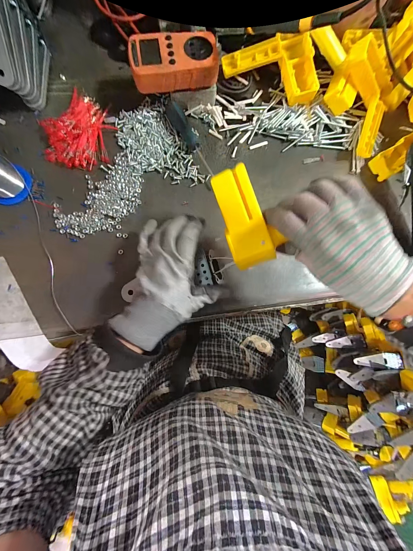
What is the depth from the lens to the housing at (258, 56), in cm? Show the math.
Edges: (222, 68), (315, 69)
Real span parallel to the image plane: about 15.5 cm
Span in the image = sqrt((315 - 222)^2 + (69 - 68)^2) = 93 px
Focal length: about 210 px
Distance = focal length * real span / span in the image = 210 * 15.5 / 93 = 35.0 cm
